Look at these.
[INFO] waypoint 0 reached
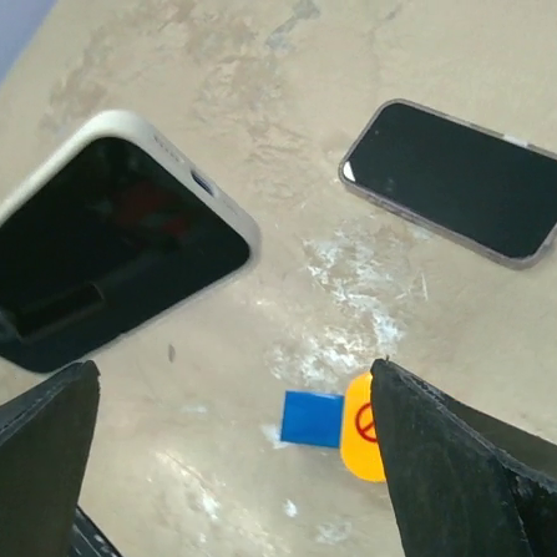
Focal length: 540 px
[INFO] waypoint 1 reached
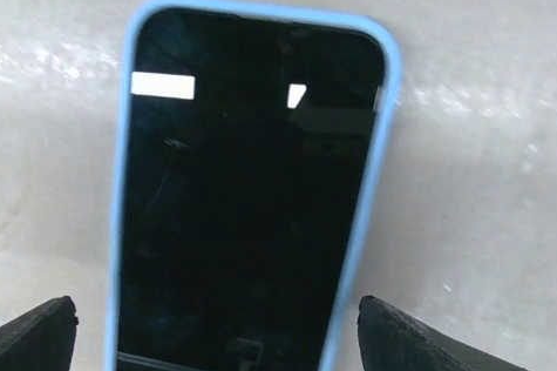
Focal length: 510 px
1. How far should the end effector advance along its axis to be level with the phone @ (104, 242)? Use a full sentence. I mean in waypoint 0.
The forward offset of the phone @ (104, 242) from the gripper's fingertips along the approach axis is 71 millimetres.
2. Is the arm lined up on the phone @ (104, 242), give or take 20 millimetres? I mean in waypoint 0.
no
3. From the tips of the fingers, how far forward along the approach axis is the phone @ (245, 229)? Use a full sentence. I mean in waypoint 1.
Moving straight along its axis, the tool tip reaches the level of the phone @ (245, 229) after 29 millimetres.
